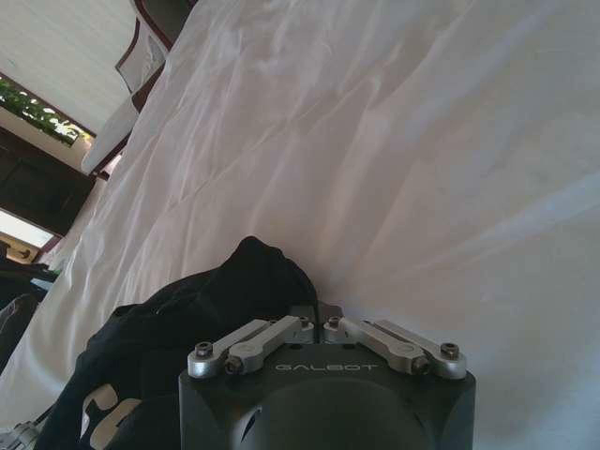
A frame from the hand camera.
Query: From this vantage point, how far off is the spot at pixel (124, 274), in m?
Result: 0.464 metres
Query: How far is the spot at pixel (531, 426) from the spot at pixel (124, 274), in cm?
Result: 45.2 centimetres
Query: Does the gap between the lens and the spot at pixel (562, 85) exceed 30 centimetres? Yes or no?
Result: No
